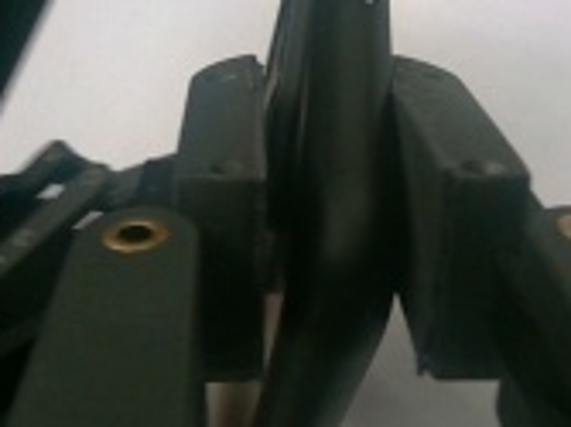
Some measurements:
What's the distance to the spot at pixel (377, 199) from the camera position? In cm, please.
9cm.
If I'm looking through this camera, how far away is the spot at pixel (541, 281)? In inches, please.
3in.
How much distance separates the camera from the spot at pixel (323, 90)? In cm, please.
10cm.
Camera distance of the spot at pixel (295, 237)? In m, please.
0.09m.
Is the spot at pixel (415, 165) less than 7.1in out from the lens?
Yes.
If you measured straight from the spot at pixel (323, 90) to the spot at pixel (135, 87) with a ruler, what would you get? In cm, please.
30cm.
